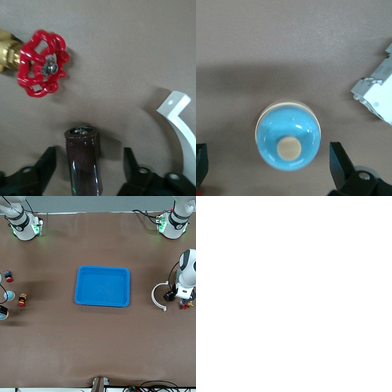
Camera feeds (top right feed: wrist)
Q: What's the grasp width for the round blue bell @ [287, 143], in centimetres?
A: It measures about 5.7 cm.
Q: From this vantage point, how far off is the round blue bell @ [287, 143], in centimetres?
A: It's roughly 17.1 cm from the lens.
